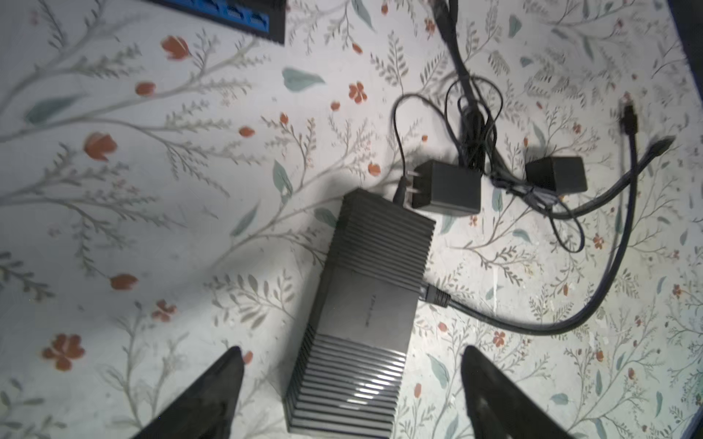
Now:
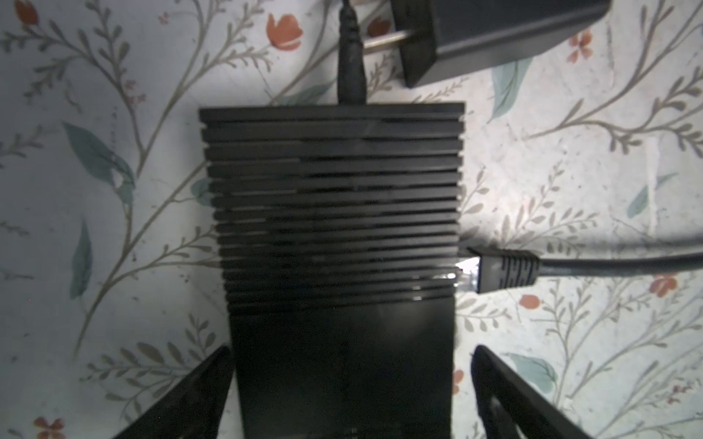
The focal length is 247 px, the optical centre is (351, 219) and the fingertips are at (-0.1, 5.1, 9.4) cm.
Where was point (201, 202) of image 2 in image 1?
[316, 217]
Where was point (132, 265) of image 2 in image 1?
[270, 232]
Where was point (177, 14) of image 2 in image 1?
[338, 145]
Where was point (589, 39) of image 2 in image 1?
[476, 219]
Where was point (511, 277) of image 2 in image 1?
[438, 299]
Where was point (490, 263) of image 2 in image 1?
[432, 289]
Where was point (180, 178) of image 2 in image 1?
[311, 203]
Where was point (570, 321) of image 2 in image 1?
[459, 345]
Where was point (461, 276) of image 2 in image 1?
[420, 290]
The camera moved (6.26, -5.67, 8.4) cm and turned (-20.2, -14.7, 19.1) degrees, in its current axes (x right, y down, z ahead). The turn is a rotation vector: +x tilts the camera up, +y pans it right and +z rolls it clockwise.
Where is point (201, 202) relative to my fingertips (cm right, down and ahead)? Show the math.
Match in image 1: (316, 217)
Lens distortion: small
With the camera's turn undone = (316, 217) rotated by (20.2, 14.7, -19.1) degrees = (365, 129)
Parallax in x = 365 - 201 = 164 px
Pixels from centre = 365 - 351 = 14 px
Depth = (focal length × move right - pixels from centre × move ahead) / parallax = (247 × 6.26 - 14 × 8.4) / 164 = (1546.22 - 117.6) / 164 = 1428.62 / 164 = 8.7 cm
Right of the camera = (x - centre x) × depth / focal length = (201 - 351) × 8.7 / 247 = -5.3 cm
Down from the camera = (y - centre y) × depth / focal length = (202 - 219) × 8.7 / 247 = -0.6 cm
From the fingertips = (right, down, depth) - fingertips = (-5.3, -0.6, 8.7) - (-0.1, 5.1, 9.4) = (-5.2, -5.7, -0.7) cm
Between the fingers? no
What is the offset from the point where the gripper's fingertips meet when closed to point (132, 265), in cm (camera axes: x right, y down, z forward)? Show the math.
Match in image 1: (270, 232)
Lens distortion: small
With the camera's turn undone = (270, 232) rotated by (20.2, 14.7, -19.1) degrees = (328, 161)
Parallax in x = 328 - 132 = 196 px
Pixels from centre = 328 - 351 = -23 px
Depth = (focal length × move right - pixels from centre × move ahead) / parallax = (247 × 6.26 - (-23) × 8.4) / 196 = (1546.22 - (-193.2)) / 196 = 1739.42 / 196 = 8.9 cm
Right of the camera = (x - centre x) × depth / focal length = (132 - 351) × 8.9 / 247 = -7.9 cm
Down from the camera = (y - centre y) × depth / focal length = (265 - 219) × 8.9 / 247 = 1.7 cm
From the fingertips = (right, down, depth) - fingertips = (-7.9, 1.7, 8.9) - (-0.1, 5.1, 9.4) = (-7.8, -3.4, -0.5) cm
Between the fingers? no
